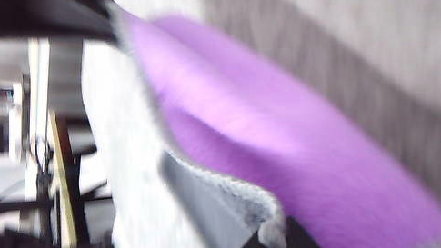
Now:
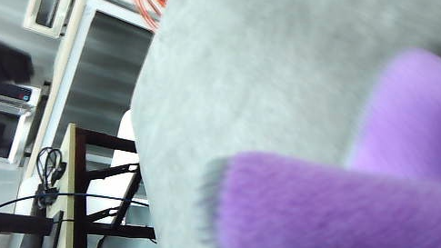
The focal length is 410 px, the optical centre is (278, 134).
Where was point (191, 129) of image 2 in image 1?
[114, 102]
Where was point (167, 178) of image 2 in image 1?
[108, 142]
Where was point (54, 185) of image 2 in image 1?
[48, 169]
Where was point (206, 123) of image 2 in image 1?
[120, 96]
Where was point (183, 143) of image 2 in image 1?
[112, 114]
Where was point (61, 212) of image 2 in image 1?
[57, 189]
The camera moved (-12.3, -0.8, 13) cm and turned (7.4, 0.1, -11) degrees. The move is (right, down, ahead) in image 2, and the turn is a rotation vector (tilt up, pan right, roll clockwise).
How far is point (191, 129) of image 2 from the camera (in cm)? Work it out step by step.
Same point in image 1: (114, 102)
Lens distortion: small
Without the rotation = (114, 102) rotated by (-7.4, -0.1, 11) degrees = (118, 124)
Shift in x = 118 - 191 = -73 px
Pixels from centre = 118 - 278 = -160 px
Depth = (focal length × move right - pixels from centre × move ahead) / shift = (410 × (-12.3) - (-160) × 13) / (-73) = (-5043 - (-2080)) / (-73) = -2963 / (-73) = 40.6 cm
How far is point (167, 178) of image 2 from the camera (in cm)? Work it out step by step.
Same point in image 1: (108, 142)
Lens distortion: small
Without the rotation = (108, 142) rotated by (-7.4, -0.1, 11) degrees = (103, 162)
Shift in x = 103 - 167 = -64 px
Pixels from centre = 103 - 278 = -175 px
Depth = (focal length × move right - pixels from centre × move ahead) / shift = (410 × (-12.3) - (-175) × 13) / (-64) = (-5043 - (-2275)) / (-64) = -2768 / (-64) = 43.2 cm
